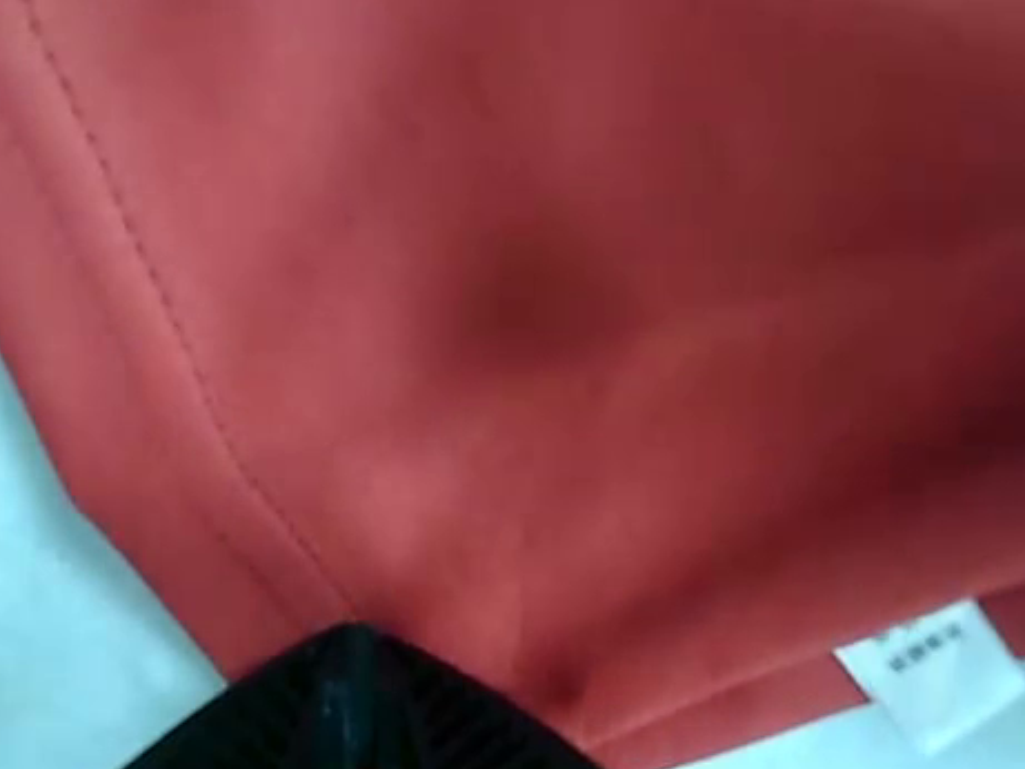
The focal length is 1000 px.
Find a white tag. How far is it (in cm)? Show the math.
Position in the image: (937, 672)
Opposite edges: (883, 707), (994, 629)
Size in the image = √((994 − 883)² + (707 − 629)²) = 136 px
True size ≈ 1.6 cm
Distance = focal length × true size / size in the image = 1000 × 1.6 / 136 = 11.8 cm
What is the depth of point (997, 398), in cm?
11.7
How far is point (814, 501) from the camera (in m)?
0.122
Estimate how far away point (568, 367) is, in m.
0.119
